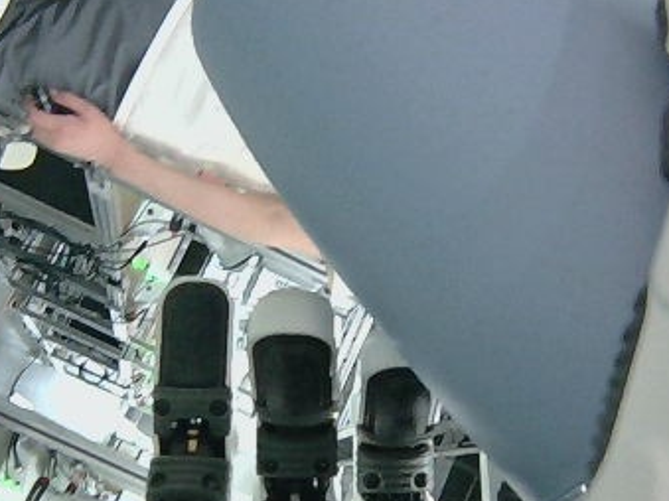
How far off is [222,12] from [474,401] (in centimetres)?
8.4

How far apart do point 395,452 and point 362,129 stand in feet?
0.29

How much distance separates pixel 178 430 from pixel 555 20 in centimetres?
10.8

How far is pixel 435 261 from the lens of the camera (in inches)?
5.86

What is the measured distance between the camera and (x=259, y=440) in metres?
0.20

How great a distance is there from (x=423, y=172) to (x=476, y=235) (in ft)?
0.04

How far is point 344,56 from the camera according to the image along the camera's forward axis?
0.15 metres

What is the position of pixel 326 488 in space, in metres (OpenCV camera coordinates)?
(-0.002, 0.052, 0.197)

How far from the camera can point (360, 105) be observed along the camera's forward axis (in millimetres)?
153

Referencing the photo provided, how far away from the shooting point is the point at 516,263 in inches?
5.57

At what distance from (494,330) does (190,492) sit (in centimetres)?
7.3

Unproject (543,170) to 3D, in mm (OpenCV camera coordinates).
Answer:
(31, -12, 140)

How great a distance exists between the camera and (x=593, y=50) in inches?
5.68

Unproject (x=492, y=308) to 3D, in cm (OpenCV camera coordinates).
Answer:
(2.5, 0.9, 14.5)

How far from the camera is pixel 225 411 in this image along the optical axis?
7.70 inches

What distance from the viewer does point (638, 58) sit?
145mm

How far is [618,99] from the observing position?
142mm
